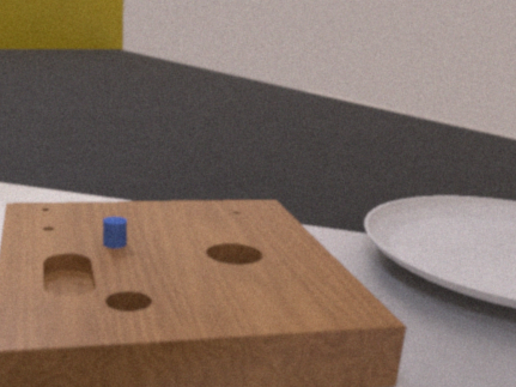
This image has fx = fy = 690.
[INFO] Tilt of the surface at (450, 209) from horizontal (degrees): 29 deg
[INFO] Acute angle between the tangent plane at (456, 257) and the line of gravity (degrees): 90 deg
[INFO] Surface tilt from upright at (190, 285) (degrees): 90 deg
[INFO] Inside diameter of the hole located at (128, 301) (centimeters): 2.1 cm
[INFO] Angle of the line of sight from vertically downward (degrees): 74 deg
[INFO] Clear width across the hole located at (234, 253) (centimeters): 3.1 cm
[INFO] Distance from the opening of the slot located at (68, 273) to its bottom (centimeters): 0.9 cm
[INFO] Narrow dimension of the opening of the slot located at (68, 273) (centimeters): 2.4 cm
